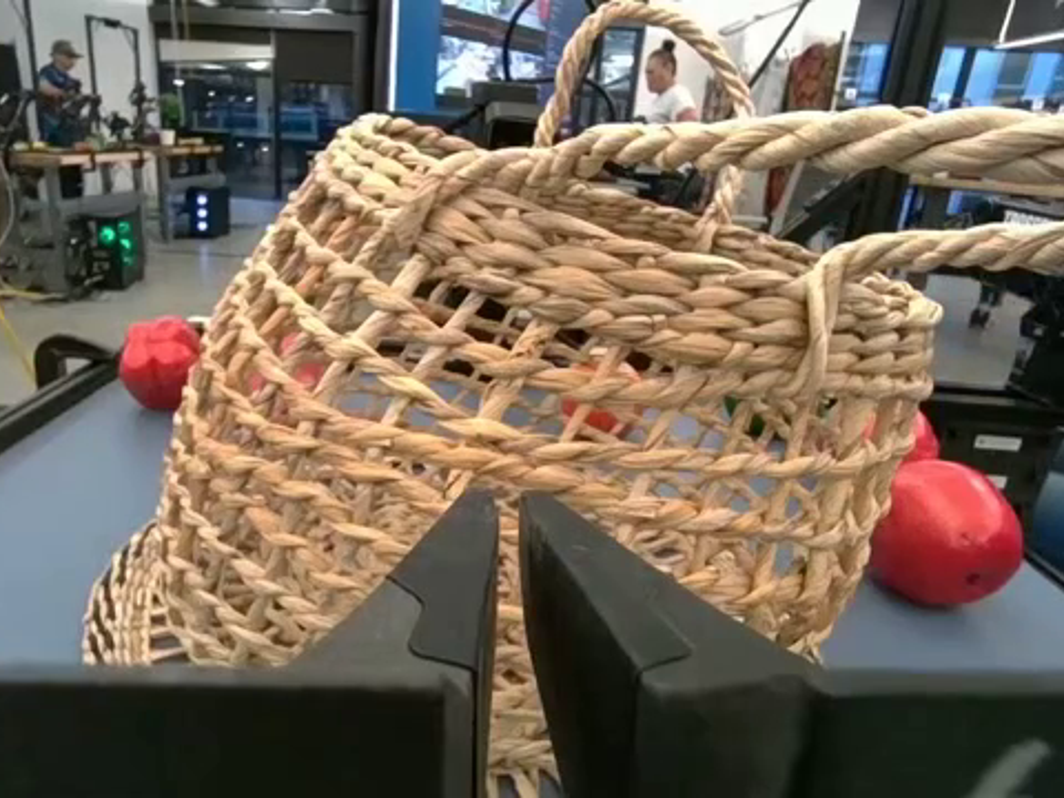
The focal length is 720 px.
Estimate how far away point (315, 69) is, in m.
4.558
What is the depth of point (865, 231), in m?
0.694
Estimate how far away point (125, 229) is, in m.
4.655
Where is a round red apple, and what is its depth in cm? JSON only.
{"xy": [945, 561], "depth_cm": 39.5}
